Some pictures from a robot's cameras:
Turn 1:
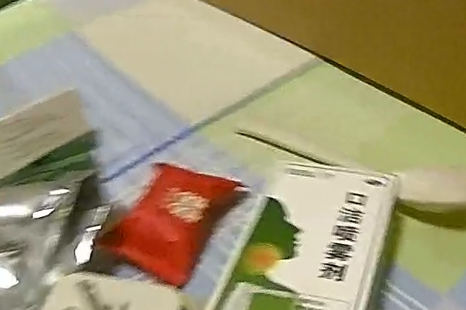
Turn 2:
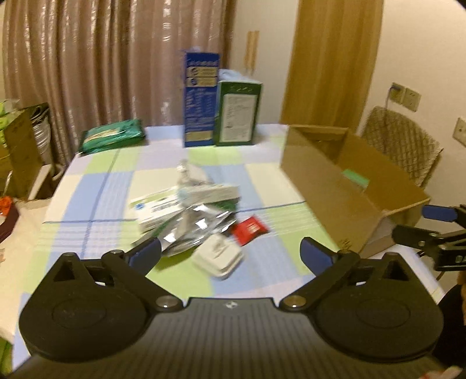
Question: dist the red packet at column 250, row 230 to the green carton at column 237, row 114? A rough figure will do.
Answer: 14 inches

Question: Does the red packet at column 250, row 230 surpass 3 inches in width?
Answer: nope

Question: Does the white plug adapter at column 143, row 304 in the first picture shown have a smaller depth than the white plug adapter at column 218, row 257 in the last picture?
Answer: yep

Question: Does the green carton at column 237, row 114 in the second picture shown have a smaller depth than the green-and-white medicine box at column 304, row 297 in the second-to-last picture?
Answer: nope

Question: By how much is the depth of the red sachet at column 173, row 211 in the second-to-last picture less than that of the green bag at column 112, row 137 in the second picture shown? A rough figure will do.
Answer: 12 inches

